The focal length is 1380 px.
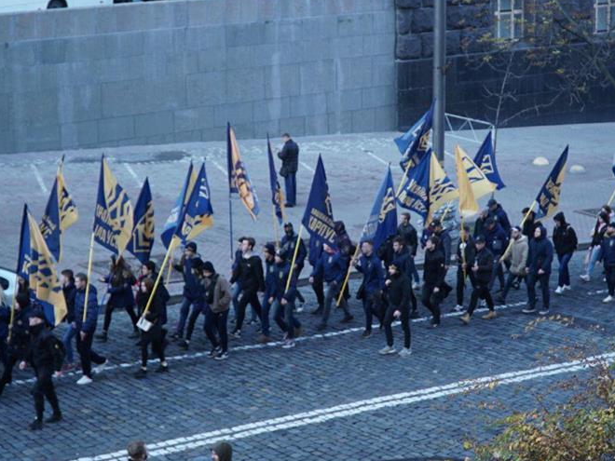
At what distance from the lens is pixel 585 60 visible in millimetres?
35672

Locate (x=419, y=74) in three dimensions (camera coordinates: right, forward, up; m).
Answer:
(2.81, 34.54, 3.89)

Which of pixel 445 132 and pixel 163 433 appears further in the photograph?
pixel 445 132

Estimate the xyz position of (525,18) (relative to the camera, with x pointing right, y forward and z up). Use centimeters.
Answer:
(546, 3457, 533)

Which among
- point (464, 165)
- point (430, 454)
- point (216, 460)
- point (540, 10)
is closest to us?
point (216, 460)

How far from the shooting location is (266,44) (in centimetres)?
3229

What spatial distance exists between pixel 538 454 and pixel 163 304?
8.82 metres

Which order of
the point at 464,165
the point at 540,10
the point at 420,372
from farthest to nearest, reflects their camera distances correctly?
the point at 540,10, the point at 464,165, the point at 420,372

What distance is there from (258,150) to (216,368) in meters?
14.8

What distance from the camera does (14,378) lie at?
54.4 feet

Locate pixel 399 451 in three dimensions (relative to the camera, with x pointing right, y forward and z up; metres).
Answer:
(0.94, 14.10, -2.25)

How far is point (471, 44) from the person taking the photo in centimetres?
3425

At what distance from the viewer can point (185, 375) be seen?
16.7 m

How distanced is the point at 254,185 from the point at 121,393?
12621 mm

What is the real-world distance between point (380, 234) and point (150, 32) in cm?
1282

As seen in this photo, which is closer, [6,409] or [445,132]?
[6,409]

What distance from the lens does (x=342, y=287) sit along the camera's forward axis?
1925 cm

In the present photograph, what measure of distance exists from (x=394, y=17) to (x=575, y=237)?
47.4 ft

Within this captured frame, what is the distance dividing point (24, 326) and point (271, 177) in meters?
5.44

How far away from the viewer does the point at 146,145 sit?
3144 centimetres

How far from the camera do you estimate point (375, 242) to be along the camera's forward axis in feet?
64.0

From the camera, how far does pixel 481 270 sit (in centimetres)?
1901

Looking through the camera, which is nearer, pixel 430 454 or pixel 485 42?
pixel 430 454
